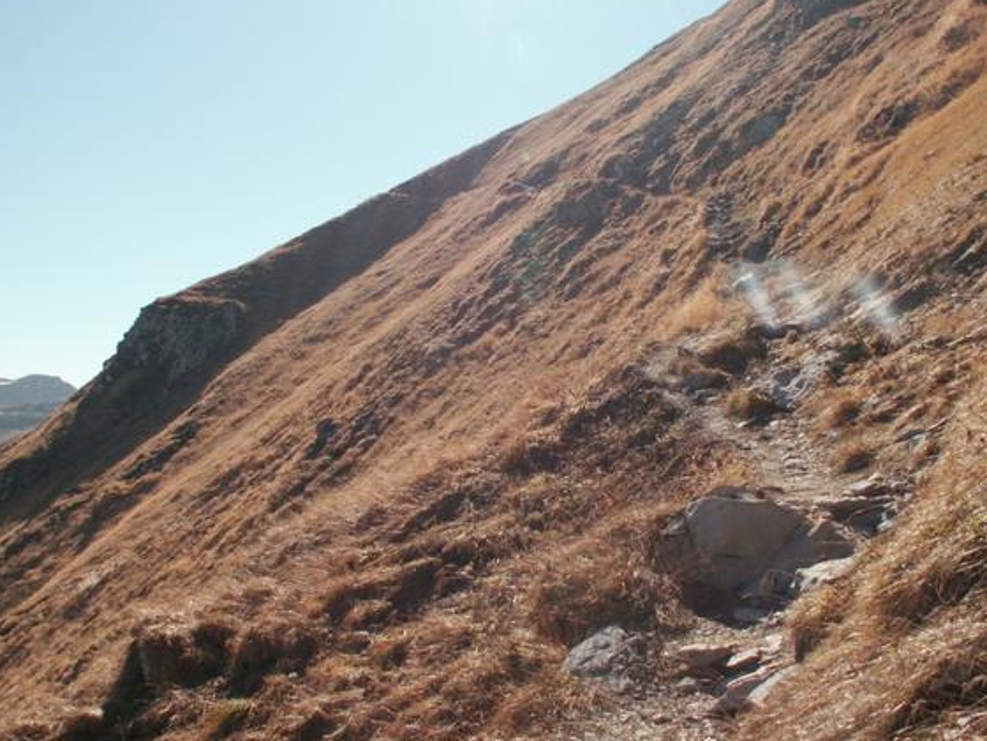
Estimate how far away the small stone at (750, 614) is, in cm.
812.5
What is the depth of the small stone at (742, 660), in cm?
713.9
